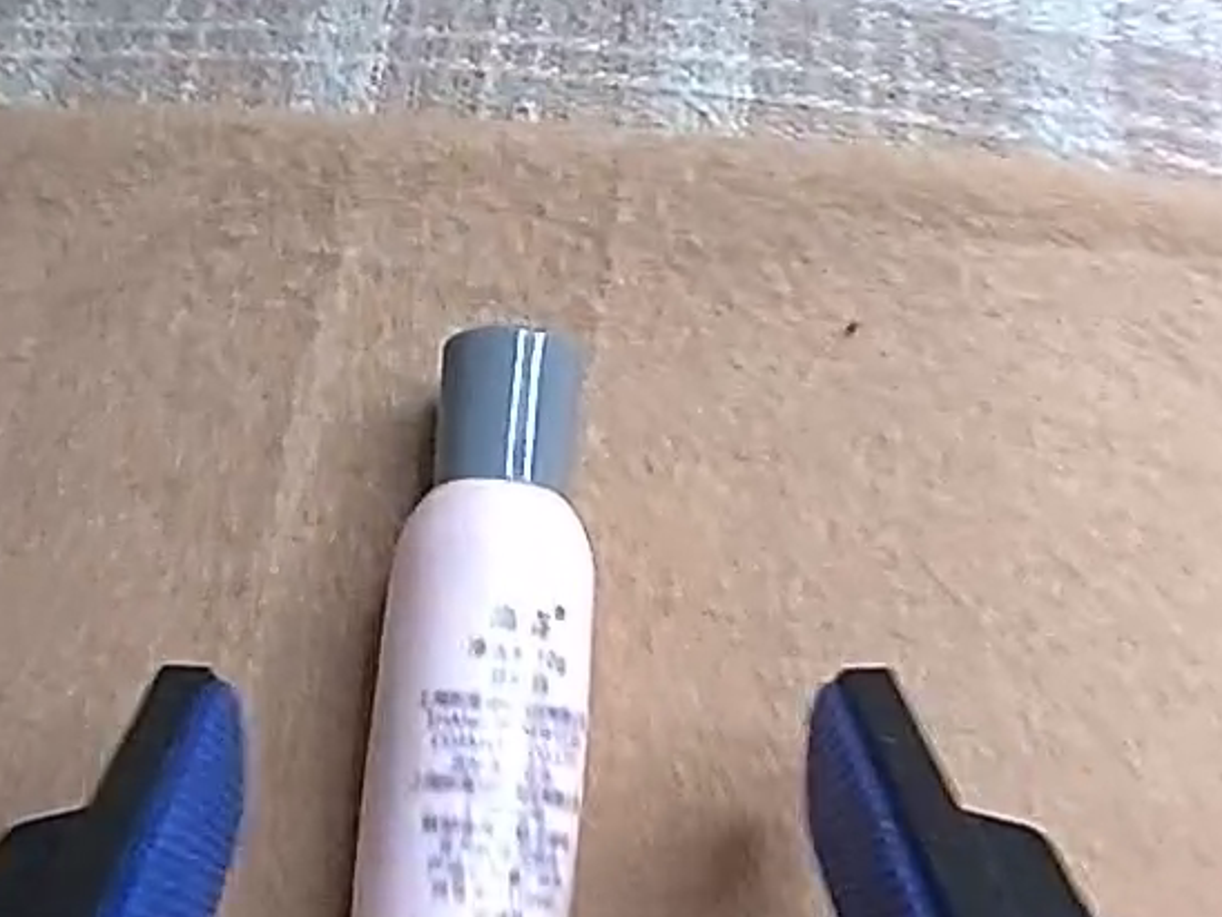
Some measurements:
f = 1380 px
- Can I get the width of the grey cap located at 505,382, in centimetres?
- About 1.4 centimetres
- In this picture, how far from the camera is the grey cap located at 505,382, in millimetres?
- About 144 millimetres
